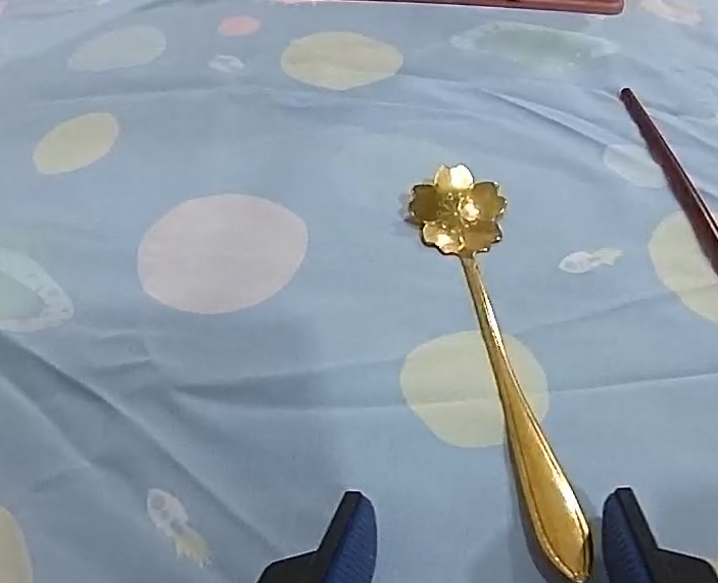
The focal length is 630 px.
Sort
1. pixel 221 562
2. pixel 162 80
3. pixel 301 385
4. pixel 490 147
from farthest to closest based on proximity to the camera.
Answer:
pixel 162 80, pixel 490 147, pixel 301 385, pixel 221 562

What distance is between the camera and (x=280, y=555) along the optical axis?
12.1cm

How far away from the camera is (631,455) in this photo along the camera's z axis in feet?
0.433

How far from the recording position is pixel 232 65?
0.790 feet

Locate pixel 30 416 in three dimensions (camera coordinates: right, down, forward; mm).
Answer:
(-85, 29, 142)

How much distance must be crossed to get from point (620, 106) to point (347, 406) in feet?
0.539

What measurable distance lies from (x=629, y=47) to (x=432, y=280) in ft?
0.572

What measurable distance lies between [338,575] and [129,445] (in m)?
0.067

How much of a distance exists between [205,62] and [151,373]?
14.7 cm

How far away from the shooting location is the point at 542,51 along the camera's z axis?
0.248 metres

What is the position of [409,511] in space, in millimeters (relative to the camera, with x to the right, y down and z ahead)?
(10, 46, 127)

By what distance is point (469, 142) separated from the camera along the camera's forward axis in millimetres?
206

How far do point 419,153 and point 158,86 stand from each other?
11.2cm

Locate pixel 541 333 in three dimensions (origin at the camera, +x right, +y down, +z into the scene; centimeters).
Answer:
(4.6, 1.1, 15.5)

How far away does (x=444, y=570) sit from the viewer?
118 mm

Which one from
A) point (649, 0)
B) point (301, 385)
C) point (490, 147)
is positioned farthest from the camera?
point (649, 0)

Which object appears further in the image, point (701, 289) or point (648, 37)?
point (648, 37)

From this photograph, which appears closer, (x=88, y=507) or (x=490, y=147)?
(x=88, y=507)

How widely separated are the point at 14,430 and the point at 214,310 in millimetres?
62

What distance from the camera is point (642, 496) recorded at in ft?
0.410

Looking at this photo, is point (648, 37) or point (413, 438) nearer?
point (413, 438)

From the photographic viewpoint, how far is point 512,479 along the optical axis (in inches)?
5.13

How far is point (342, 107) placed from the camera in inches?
8.60
